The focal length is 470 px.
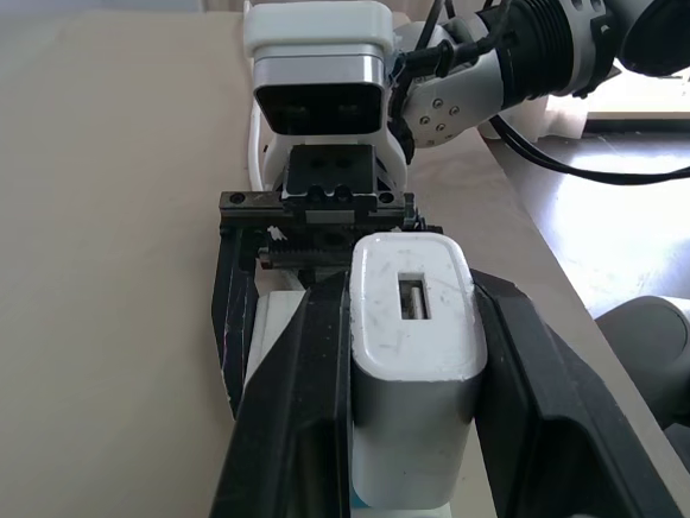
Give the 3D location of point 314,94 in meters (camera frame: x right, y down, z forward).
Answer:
(-0.010, -0.051, 0.146)

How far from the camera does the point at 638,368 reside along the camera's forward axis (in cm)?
34.4

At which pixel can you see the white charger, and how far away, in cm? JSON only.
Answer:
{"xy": [411, 367], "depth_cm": 7.3}

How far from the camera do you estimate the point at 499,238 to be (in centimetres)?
25.8

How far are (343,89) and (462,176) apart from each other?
0.177 metres

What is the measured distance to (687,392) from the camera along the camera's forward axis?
1.063ft

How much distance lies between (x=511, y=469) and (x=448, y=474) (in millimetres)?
26

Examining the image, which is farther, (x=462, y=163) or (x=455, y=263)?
(x=462, y=163)

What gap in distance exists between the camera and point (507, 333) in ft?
0.241

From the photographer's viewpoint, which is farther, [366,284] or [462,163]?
[462,163]

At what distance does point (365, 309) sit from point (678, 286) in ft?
4.872

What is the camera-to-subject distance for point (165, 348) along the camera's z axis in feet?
0.652

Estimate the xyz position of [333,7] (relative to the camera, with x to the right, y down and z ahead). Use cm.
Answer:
(-0.3, -7.3, 13.5)

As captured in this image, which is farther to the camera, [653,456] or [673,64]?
[673,64]

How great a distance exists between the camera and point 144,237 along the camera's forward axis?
0.256 m

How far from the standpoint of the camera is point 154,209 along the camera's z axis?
0.903 ft

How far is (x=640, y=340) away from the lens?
0.353 m

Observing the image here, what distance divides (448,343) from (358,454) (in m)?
0.030
